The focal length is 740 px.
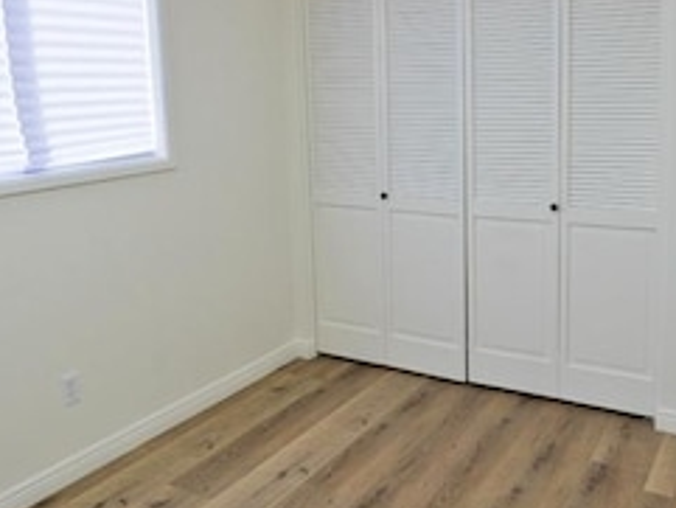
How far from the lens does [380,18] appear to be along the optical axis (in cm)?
351

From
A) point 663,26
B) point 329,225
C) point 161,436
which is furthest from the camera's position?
point 329,225

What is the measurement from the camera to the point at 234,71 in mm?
3535

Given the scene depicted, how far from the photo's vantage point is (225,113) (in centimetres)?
352

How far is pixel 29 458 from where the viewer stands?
2.89 meters

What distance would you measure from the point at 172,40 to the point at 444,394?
206cm

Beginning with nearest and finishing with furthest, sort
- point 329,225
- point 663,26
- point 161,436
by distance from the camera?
point 663,26, point 161,436, point 329,225

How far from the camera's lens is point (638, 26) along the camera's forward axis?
2.86m

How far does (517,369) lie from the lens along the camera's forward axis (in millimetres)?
3534

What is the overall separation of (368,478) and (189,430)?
0.91 meters

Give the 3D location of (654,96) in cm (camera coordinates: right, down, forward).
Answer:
(131, -65, 288)

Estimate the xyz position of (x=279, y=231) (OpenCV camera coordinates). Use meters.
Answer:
(-0.29, -0.14, 3.95)

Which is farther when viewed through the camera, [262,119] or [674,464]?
[262,119]

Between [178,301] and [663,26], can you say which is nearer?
[663,26]

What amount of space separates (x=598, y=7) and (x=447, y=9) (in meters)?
0.71

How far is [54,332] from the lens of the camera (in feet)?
9.53

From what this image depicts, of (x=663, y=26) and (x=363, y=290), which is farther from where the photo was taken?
(x=363, y=290)

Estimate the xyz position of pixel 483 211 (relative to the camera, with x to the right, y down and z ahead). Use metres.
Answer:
(0.71, -0.21, 3.46)

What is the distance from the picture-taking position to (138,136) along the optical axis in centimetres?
317

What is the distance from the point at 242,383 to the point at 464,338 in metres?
1.12

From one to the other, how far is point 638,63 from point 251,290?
2.13 m

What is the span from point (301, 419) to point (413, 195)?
1.18 meters

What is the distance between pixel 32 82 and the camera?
8.97 feet
